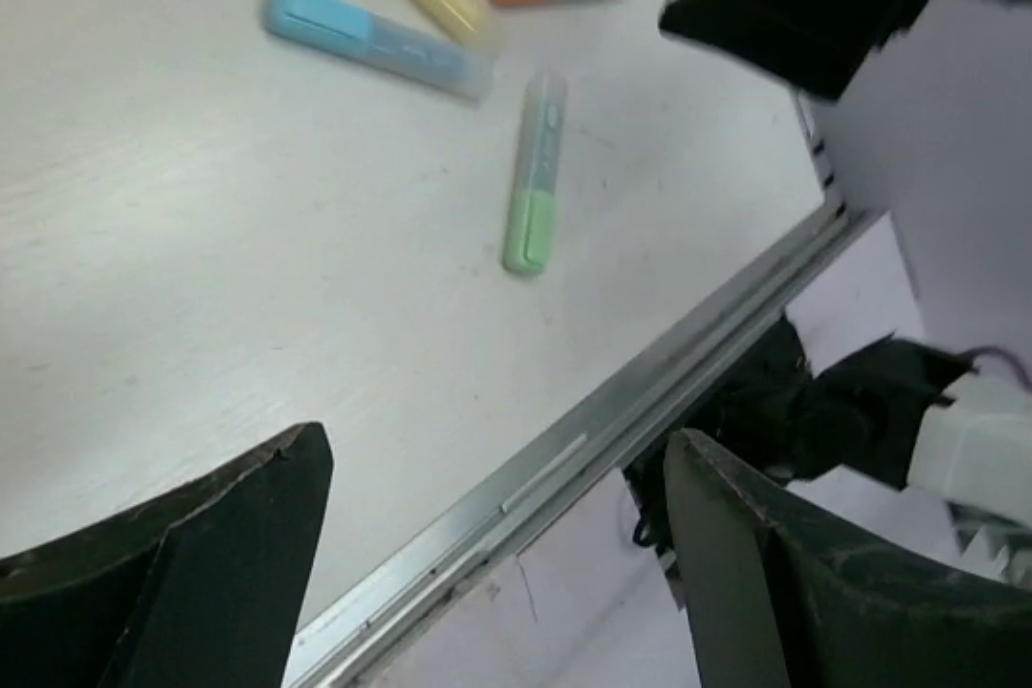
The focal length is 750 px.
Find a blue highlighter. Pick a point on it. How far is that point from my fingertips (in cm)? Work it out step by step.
Where the fingertips would meet: pixel (493, 443), depth ≈ 14.9 cm
Blue highlighter: pixel (302, 16), depth ≈ 33.4 cm
Ahead = object depth − fingertip depth = 33.4 − 14.9 = 18.5 cm
Right of the fingertips ≈ -9.2 cm
Down from the fingertips ≈ -17.0 cm
Straight-line distance = √(ahead² + right² + down²) = √(18.5² + (-9.2)² + (-17.0)²) = 26.8 cm
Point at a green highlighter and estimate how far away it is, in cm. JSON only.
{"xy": [532, 203], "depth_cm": 41.9}
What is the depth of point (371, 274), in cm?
36.9
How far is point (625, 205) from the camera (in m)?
0.476
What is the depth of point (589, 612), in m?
0.446
